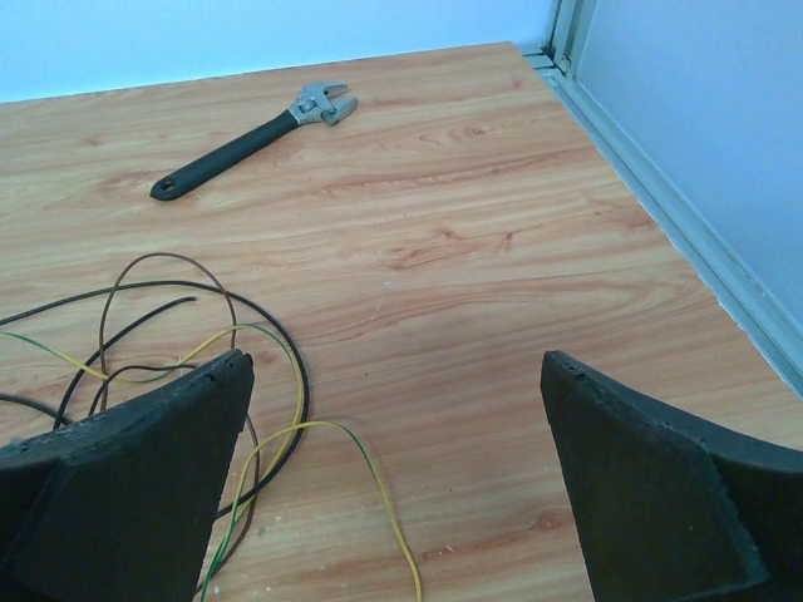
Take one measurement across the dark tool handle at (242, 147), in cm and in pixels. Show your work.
Physical span ~ 12.8 cm
Edges: (153, 197), (294, 119)
Apparent span = sqrt((294 - 153)**2 + (197 - 119)**2) = 161 px
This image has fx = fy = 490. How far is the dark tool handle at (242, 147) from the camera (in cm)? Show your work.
Depth = focal length * physical span / apparent span = 490 * 12.8 / 161 = 39.0 cm
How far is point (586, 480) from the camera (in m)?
0.116
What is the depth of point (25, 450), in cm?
7.3
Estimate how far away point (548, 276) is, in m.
0.298
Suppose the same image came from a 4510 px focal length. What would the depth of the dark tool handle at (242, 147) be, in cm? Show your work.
Depth = focal length * physical span / apparent span = 4510 * 12.8 / 161 = 358.6 cm
